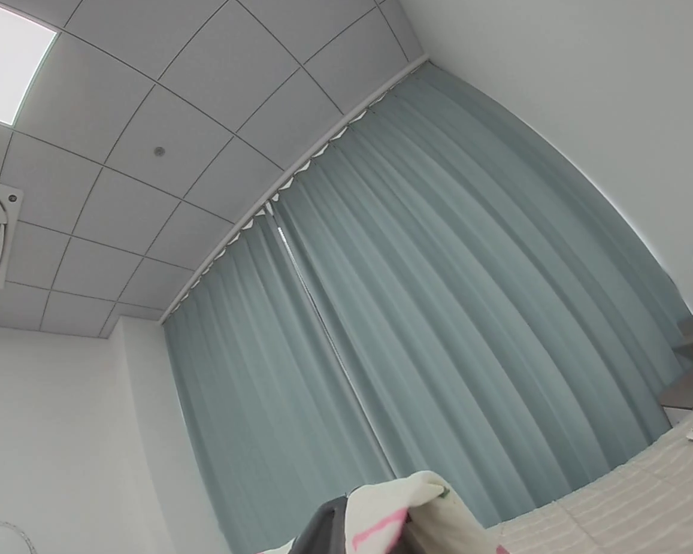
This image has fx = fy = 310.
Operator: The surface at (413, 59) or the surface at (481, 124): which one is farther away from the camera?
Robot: The surface at (413, 59)
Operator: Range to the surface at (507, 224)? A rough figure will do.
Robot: 1.5 meters
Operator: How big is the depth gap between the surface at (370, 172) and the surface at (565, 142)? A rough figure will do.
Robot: 0.7 meters
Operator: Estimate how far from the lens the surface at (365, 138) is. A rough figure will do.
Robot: 2.1 meters
